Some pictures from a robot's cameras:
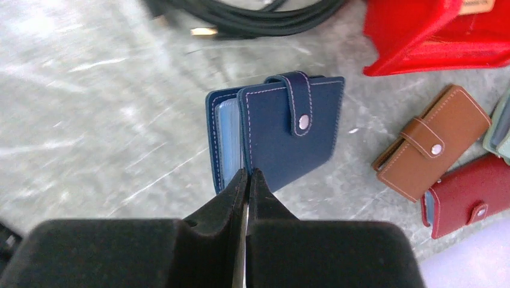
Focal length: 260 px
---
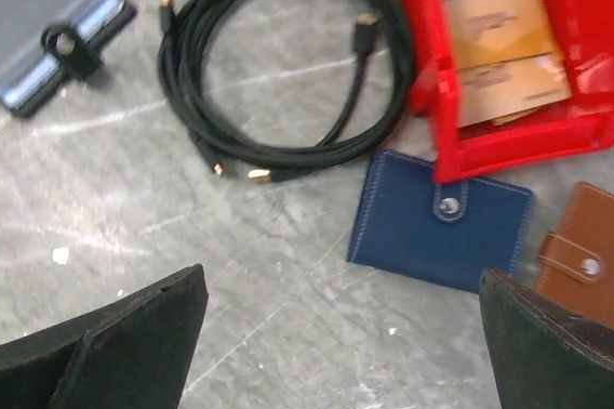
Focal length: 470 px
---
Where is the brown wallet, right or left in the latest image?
right

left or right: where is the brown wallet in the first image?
right

